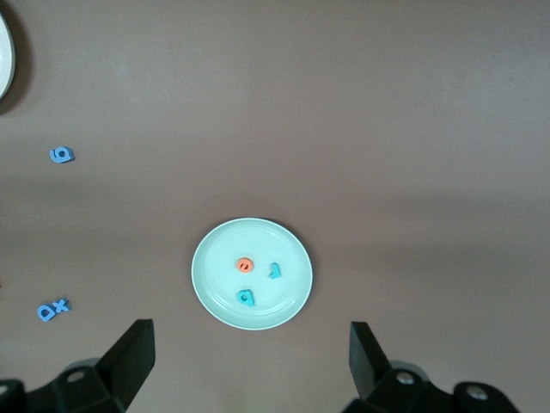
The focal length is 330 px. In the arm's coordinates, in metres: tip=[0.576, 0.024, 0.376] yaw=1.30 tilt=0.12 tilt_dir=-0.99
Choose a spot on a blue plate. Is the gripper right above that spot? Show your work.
Blue plate: at (260, 298)
Spot straight below the gripper: (286, 196)
Gap right in the image ≈ -0.046 m
Gap up in the image ≈ -0.179 m
Image right, in the arm's axes = (cos(yaw), sin(yaw)) = (cos(1.30), sin(1.30)) = (0.267, 0.964)
Image up, in the arm's axes = (-sin(yaw), cos(yaw)) = (-0.964, 0.267)
Move = gap right · image right + gap up · image up = -0.046 · (0.267, 0.964) + (-0.179) · (-0.964, 0.267) = (0.160, -0.092) m
Goal = tip + move = (0.576, 0.024) + (0.160, -0.092) = (0.736, -0.068) m
Length of the move = √(0.160² + (-0.092)²) = 0.185 m
Lined up (within 0.02 m)? 0.185 ≥ 0.02, so no
